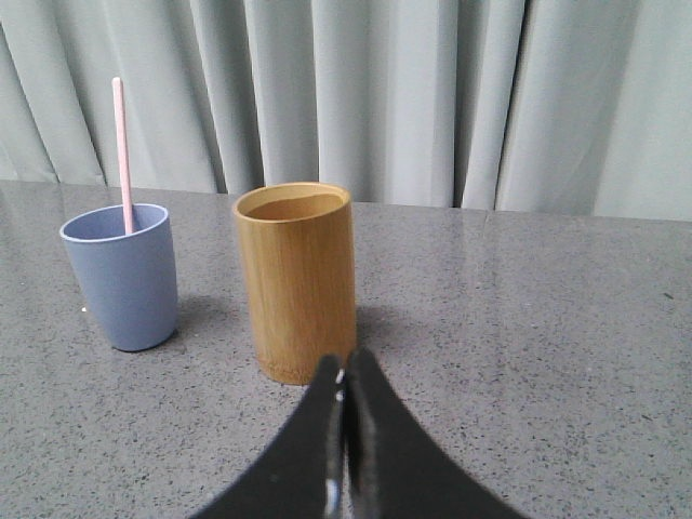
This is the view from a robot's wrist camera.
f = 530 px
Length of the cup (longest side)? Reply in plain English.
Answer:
It's 0.120 meters long.
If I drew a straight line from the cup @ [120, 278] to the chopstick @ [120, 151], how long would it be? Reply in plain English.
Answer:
Straight line: 0.114 meters.
